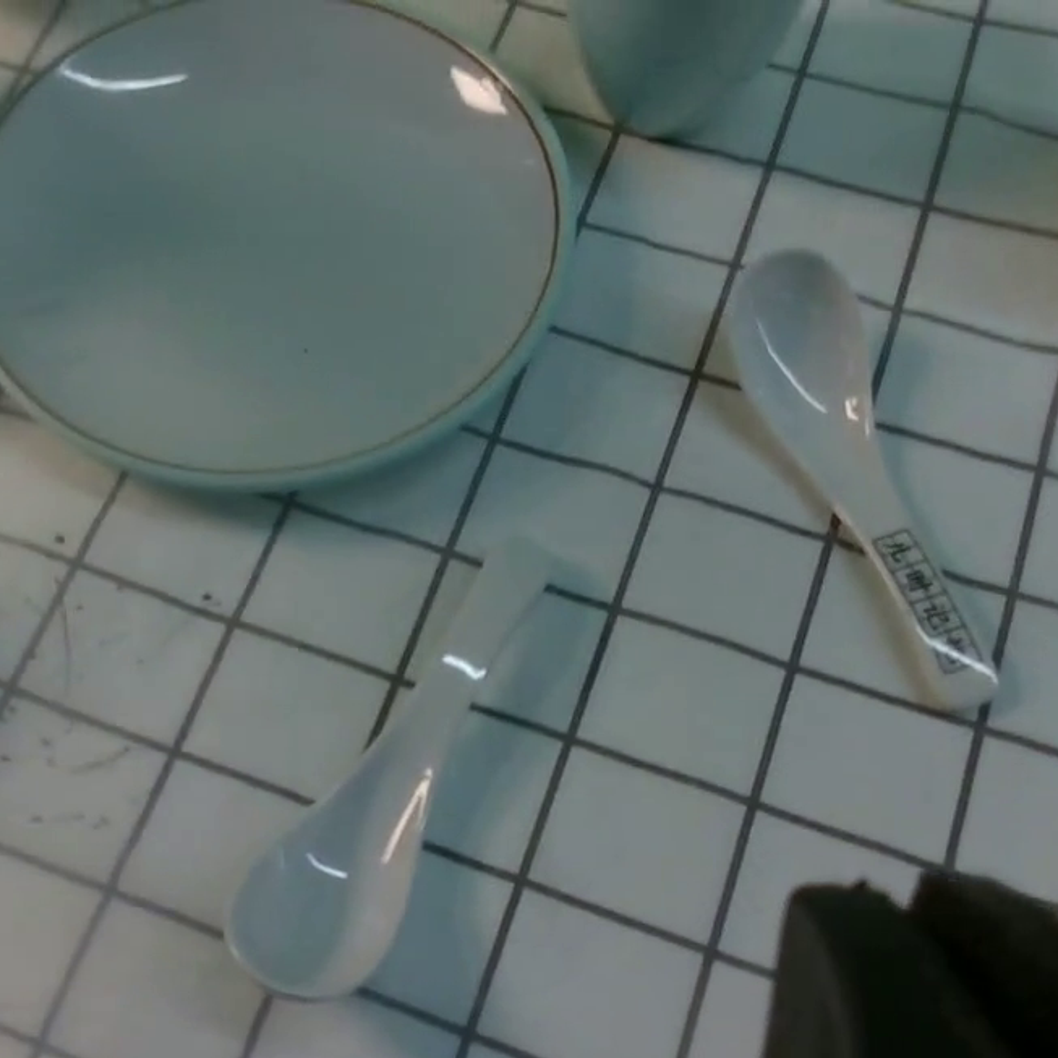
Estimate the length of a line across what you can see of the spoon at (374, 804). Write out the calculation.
Physical size ≈ 13.6 cm
Edges: (275, 991), (514, 543)
Size in pixels = √((514 - 275)² + (991 - 543)²) = 508 px
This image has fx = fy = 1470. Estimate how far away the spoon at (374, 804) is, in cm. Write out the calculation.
Depth = focal length × physical size / size in pixels = 1470 × 13.6 / 508 = 39.4 cm
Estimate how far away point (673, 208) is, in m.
0.46
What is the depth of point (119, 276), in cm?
44.5
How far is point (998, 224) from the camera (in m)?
0.45
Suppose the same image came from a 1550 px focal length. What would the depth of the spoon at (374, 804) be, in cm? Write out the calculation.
Depth = focal length × physical size / size in pixels = 1550 × 13.6 / 508 = 41.5 cm
